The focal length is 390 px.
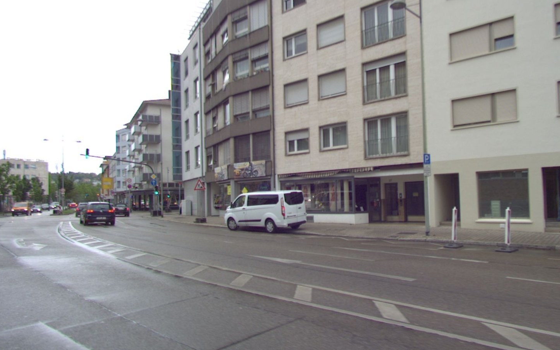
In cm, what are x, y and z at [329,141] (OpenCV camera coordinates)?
(290, -190, 2248)

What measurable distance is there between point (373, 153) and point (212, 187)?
17.0 m

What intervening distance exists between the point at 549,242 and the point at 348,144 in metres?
10.9

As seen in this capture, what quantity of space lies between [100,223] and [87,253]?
47.5 ft

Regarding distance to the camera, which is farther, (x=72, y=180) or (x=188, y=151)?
(x=72, y=180)

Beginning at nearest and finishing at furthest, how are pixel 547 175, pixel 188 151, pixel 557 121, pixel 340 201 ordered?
pixel 557 121 < pixel 547 175 < pixel 340 201 < pixel 188 151

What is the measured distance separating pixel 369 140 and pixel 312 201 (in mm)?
5758

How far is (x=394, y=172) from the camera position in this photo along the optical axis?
63.0 feet

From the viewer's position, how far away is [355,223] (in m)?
20.7

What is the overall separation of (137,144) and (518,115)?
60.7 meters

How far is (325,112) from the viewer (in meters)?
21.9

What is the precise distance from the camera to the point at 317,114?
22375mm

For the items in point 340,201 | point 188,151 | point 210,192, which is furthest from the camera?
point 188,151

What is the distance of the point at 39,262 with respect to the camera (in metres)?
9.51

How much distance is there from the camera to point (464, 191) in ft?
54.2

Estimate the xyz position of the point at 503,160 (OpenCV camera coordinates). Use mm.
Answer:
(9329, -616, 15486)

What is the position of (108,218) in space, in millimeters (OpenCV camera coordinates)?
(-10464, 2645, 24416)

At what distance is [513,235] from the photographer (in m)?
14.0

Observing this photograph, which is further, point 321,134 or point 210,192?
point 210,192

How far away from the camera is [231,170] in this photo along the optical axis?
27.2 meters

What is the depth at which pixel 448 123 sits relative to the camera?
673 inches

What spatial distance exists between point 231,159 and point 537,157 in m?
18.7

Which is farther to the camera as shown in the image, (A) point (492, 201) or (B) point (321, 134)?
(B) point (321, 134)
